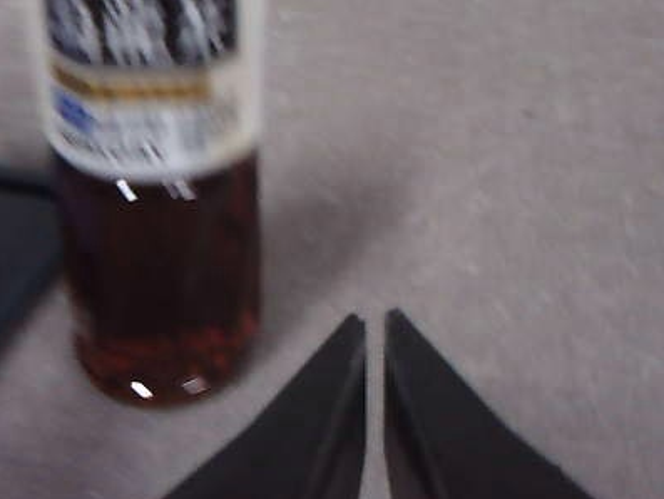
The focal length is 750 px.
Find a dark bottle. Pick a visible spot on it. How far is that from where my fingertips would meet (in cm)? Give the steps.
Where the fingertips would meet: at (377, 337), depth ≈ 12.3 cm
Dark bottle: at (153, 92), depth ≈ 19.2 cm
Ahead = object depth - fingertip depth = 19.2 - 12.3 = 6.9 cm
Right of the fingertips ≈ -5.7 cm
Down from the fingertips ≈ -4.6 cm
Distance = √(ahead² + right² + down²) = √(6.9² + (-5.7)² + (-4.6)²) = 10.1 cm
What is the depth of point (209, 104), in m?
0.20
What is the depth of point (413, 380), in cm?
9.6
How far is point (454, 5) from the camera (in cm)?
58.9
